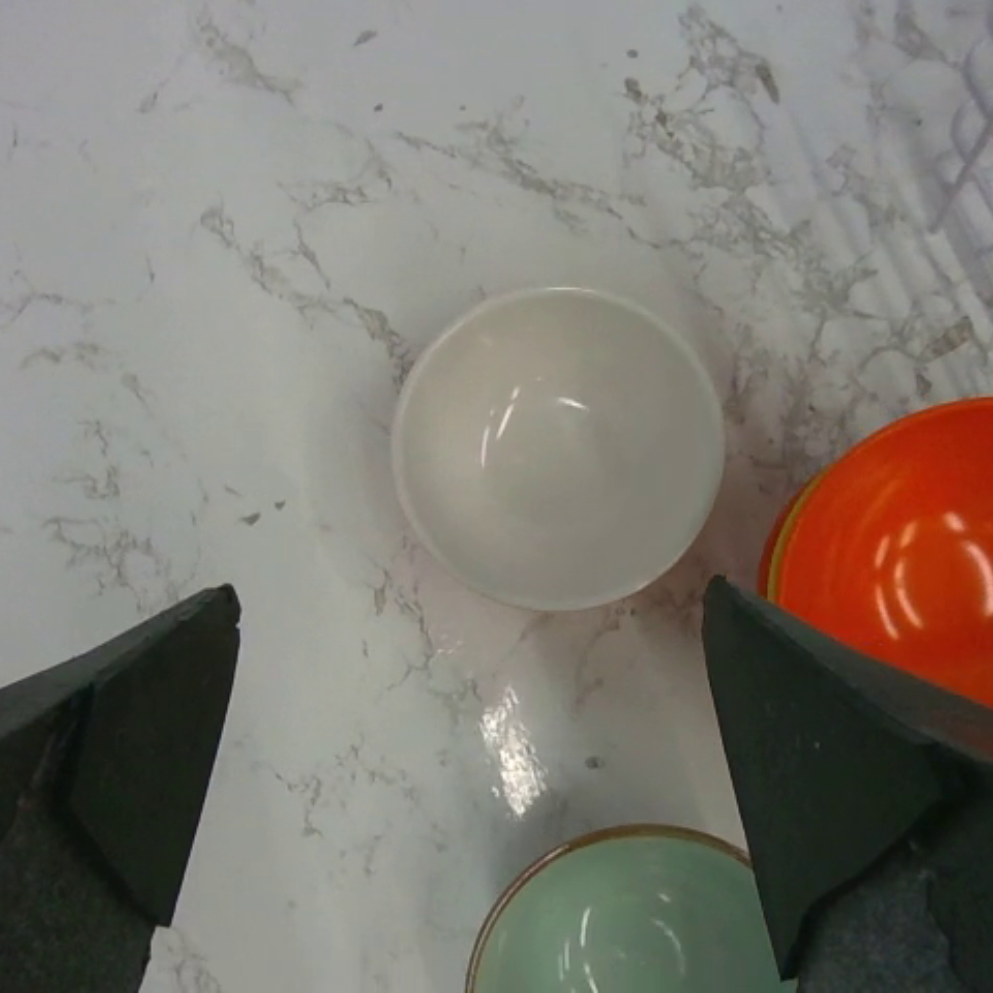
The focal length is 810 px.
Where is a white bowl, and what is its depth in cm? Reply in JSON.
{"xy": [559, 423], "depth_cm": 32.4}
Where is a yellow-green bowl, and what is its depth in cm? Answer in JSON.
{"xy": [638, 909], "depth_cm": 29.4}
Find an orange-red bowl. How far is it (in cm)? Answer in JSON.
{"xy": [954, 549], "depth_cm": 24.4}
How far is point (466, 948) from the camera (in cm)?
31.8
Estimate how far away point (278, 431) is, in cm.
35.9
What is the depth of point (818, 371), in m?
0.331
